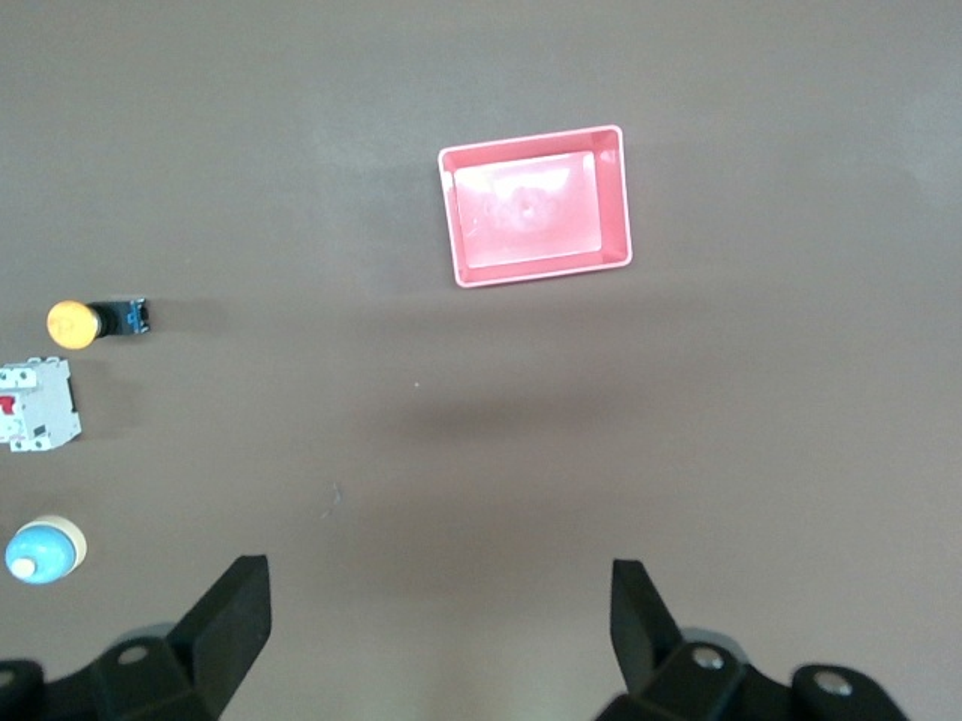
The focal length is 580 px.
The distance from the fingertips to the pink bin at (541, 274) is thirty-six centimetres.
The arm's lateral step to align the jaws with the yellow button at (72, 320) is thirty-two centimetres left.
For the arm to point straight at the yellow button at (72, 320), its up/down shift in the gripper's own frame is six centimetres up.
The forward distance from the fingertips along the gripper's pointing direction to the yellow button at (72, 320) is thirty-one centimetres.
